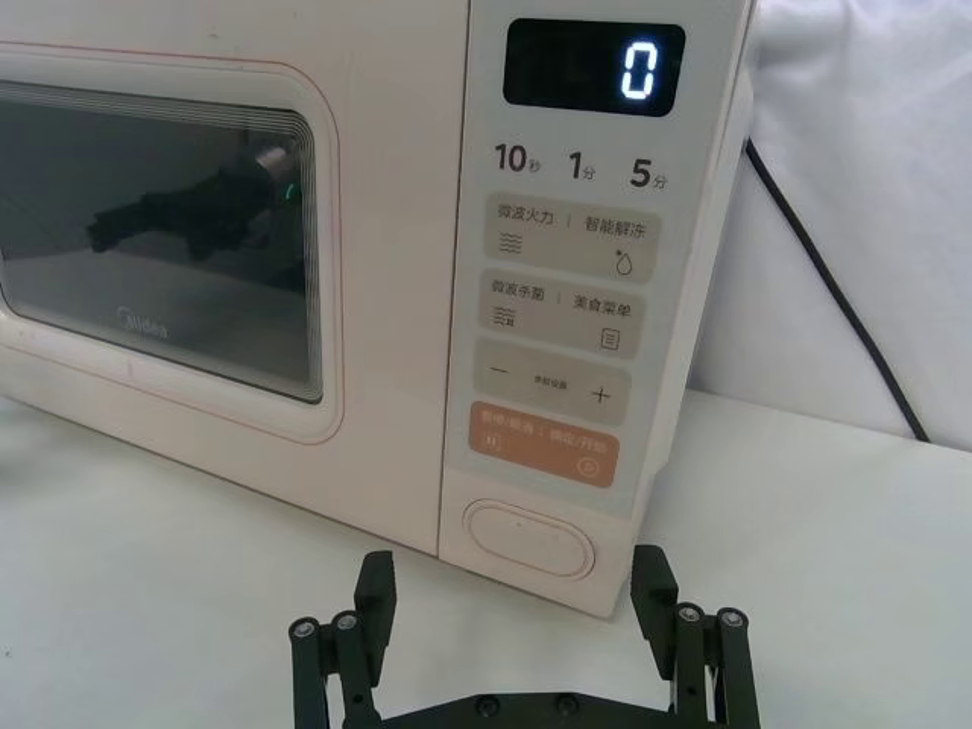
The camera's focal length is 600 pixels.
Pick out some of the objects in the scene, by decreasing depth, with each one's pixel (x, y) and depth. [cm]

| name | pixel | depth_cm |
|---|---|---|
| black power cord | [845, 306] | 44.6 |
| white curtain | [863, 122] | 39.4 |
| white microwave oven | [433, 277] | 22.5 |

